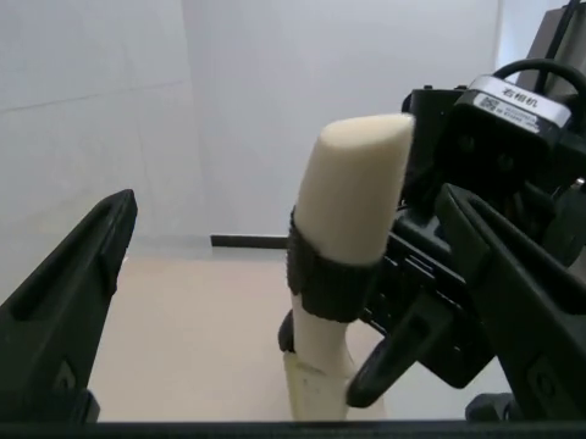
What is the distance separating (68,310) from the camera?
77 millimetres

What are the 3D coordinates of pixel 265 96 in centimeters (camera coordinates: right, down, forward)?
(-9.9, -42.7, 138.8)

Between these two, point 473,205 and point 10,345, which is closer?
point 10,345

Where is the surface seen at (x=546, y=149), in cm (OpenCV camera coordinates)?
(11.4, -3.2, 19.0)

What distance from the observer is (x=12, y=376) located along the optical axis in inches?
2.44

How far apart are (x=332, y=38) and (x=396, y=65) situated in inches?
8.87

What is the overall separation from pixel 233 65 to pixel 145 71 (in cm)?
55.4

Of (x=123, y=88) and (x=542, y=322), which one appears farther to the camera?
(x=123, y=88)

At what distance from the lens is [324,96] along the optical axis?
1374mm

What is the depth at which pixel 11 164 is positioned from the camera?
1.748 feet

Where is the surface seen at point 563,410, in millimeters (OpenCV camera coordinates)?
(52, 37, 80)

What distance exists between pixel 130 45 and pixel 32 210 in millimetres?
414

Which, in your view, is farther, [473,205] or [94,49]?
[94,49]

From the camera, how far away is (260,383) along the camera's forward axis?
1.814 ft

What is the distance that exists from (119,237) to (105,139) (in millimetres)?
726

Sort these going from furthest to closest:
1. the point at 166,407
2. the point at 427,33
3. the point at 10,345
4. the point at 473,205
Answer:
the point at 427,33
the point at 166,407
the point at 473,205
the point at 10,345

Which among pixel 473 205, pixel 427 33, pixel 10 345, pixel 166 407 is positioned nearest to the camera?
pixel 10 345

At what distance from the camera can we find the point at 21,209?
0.56m

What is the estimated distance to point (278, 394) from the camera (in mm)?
533

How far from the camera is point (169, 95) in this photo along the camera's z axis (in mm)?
982

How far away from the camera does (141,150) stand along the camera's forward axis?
872 mm

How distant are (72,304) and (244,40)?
1.41m

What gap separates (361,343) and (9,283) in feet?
1.73
